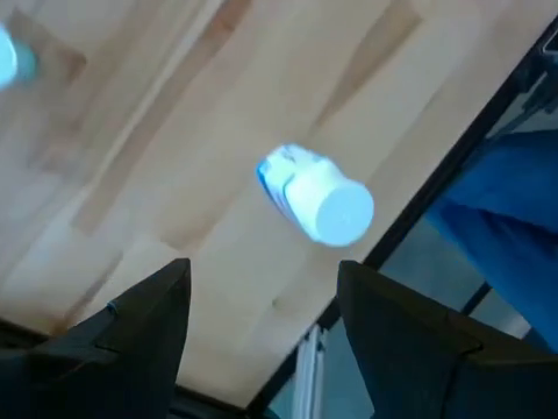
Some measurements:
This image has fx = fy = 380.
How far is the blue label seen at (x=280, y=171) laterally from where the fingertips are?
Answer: 1.8 centimeters right
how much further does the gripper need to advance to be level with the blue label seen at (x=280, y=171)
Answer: 14.7 centimeters
